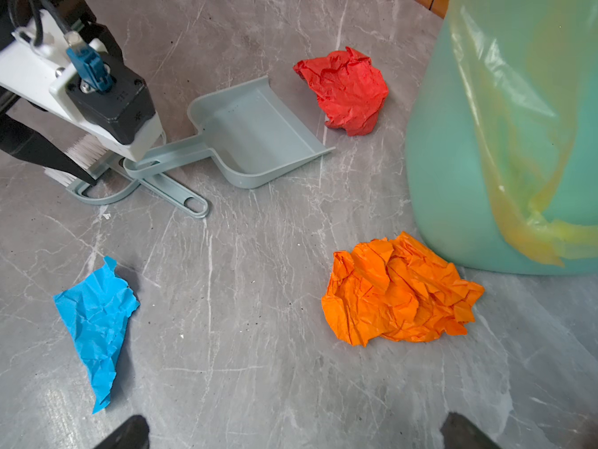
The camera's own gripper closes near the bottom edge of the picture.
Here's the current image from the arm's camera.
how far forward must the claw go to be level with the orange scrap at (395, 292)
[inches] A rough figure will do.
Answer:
6 inches.
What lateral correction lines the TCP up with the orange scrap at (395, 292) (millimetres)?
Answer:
Right by 84 millimetres.
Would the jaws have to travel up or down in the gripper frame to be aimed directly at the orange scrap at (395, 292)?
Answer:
Down.
